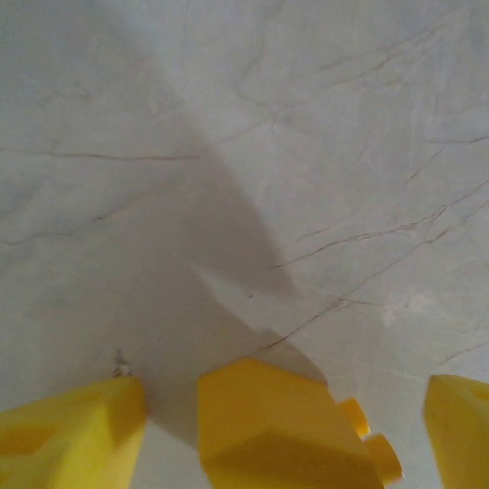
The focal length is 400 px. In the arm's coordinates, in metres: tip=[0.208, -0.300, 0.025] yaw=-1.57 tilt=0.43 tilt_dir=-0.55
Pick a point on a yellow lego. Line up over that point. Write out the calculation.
Yellow lego: at (273, 430)
Going straight down, the gripper lands at: (283, 397)
Error right in the image ≈ -0.007 m
Error up in the image ≈ 0.005 m, after correcting for the viewing angle (in raw pixels, the point is below the landing spot)
Image right, in the arm's axes = (cos(yaw), sin(yaw)) = (cos(-1.57), sin(-1.57)) = (0.001, -1.000)
Image up, in the arm's axes = (-sin(yaw), cos(yaw)) = (1.000, 0.001)
Move = error right × image right + error up × image up = -0.007 × (0.001, -1.000) + 0.005 × (1.000, 0.001) = (0.005, 0.007) m
Goal = tip + move = (0.208, -0.300) + (0.005, 0.007) = (0.213, -0.293) m
Distance to move = √(0.005² + 0.007²) = 0.009 m
Lined up already (within 0.02 m)? 0.009 < 0.02, so yes
